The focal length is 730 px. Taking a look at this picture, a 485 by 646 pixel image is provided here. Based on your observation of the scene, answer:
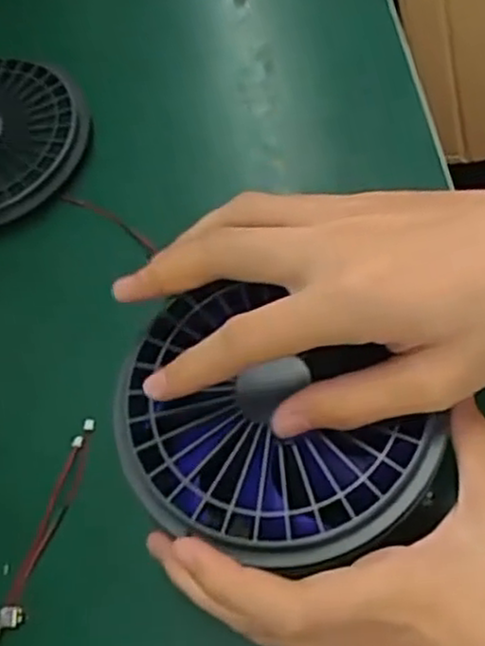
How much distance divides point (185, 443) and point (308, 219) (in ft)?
0.33

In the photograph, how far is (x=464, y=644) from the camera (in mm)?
245

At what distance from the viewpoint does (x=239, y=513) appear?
0.891 feet

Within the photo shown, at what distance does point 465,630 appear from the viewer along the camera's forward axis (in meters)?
0.24

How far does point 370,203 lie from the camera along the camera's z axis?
10.83 inches

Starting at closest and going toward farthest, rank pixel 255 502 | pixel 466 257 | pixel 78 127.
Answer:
1. pixel 466 257
2. pixel 255 502
3. pixel 78 127

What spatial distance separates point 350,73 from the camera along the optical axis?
0.47 meters

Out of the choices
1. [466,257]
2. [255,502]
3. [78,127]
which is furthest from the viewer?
[78,127]

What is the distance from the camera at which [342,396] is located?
264 mm

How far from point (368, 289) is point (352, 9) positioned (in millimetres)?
322

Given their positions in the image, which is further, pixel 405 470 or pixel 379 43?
pixel 379 43

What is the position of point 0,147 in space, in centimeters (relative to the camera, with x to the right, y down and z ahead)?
(-14.7, -10.7, 45.8)

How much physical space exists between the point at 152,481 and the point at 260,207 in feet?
0.38

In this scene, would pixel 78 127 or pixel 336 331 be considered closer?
pixel 336 331

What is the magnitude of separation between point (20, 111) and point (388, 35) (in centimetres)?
24.4

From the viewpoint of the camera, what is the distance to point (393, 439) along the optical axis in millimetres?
273

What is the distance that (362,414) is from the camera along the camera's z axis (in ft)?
0.86

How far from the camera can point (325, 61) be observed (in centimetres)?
47.4

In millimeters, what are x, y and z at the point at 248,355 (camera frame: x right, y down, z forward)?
(2, 12, 256)

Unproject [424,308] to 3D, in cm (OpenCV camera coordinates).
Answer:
(6.2, -0.5, 24.4)

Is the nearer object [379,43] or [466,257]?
[466,257]

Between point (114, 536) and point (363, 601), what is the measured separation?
17.3cm

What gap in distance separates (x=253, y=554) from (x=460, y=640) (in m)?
0.08
